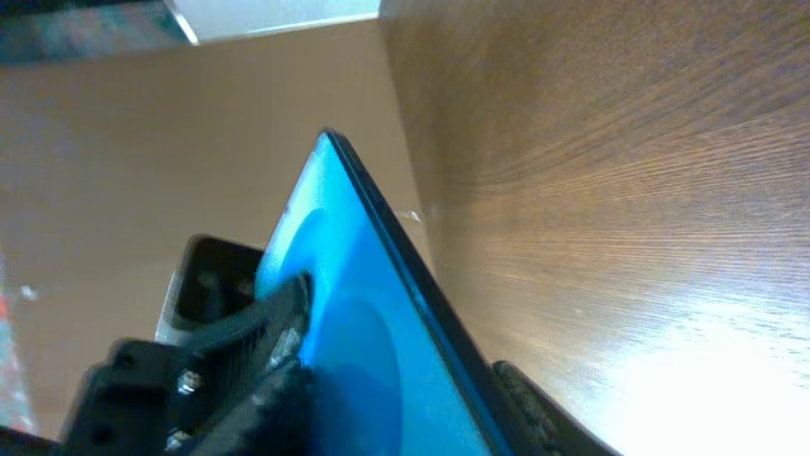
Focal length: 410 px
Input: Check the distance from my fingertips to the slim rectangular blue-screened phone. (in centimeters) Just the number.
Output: 2.6
